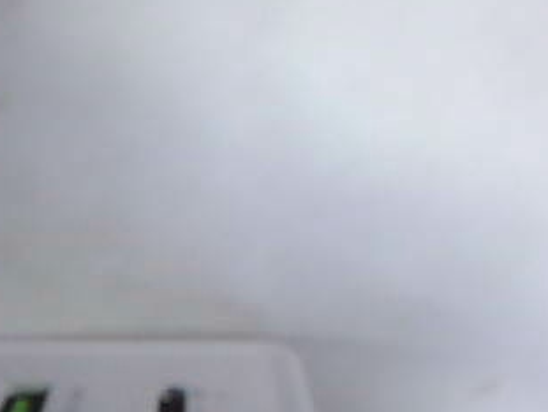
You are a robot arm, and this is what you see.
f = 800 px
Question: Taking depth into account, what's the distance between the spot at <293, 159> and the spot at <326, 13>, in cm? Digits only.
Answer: 1.6

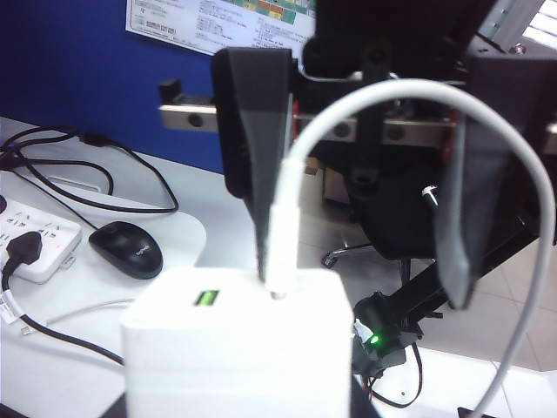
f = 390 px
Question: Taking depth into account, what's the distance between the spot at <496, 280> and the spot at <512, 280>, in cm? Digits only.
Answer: 10.5

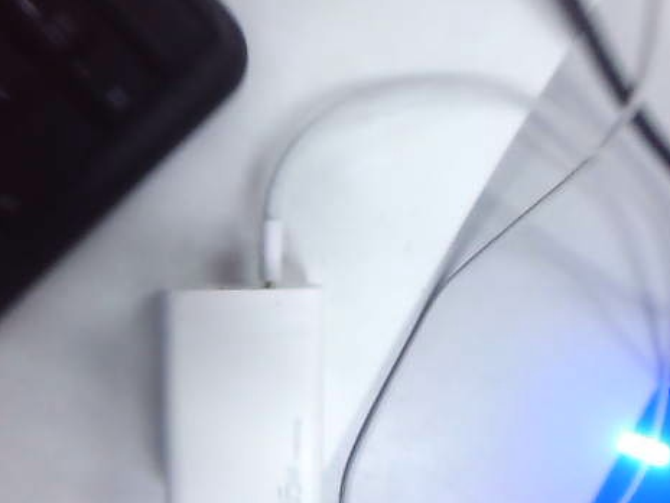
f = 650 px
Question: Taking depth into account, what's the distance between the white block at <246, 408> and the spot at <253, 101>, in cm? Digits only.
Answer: 8.7

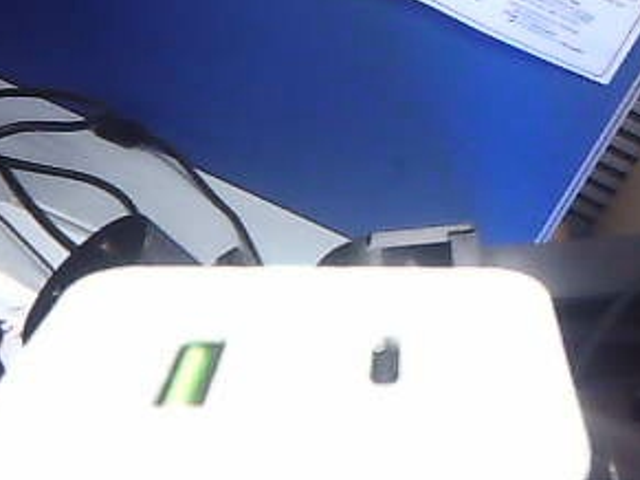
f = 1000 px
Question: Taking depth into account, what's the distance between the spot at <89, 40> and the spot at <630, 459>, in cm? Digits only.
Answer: 144.2

